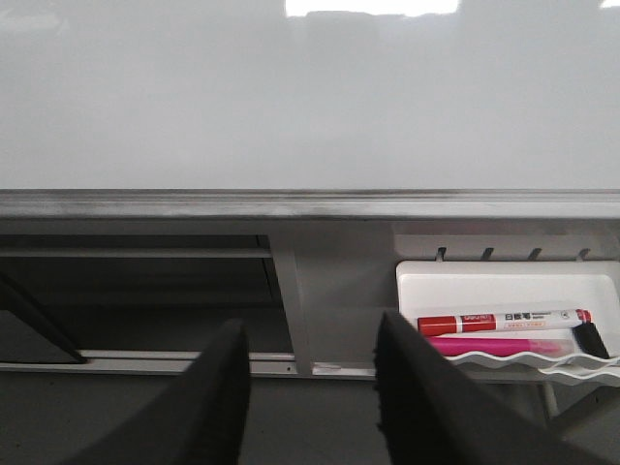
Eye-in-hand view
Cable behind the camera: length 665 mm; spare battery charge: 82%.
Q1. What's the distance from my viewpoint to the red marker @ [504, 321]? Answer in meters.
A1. 0.406 m

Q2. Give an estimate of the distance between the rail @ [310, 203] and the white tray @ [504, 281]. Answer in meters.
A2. 0.225 m

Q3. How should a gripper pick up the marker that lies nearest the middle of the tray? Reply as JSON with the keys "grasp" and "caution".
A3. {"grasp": "Close the fingers gently across the middle of its barrel and lift straight up.", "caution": "Avoid hitting the tray's rim or the pen lying beside it."}

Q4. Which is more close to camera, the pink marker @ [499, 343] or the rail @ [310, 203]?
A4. the rail

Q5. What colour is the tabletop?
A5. The tabletop is white.

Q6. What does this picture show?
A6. A gripper's two dark fingers reach towards the edge of a table with metal rails, beside a tray holding pens.

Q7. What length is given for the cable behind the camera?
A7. The cable's length is given as 665 mm.

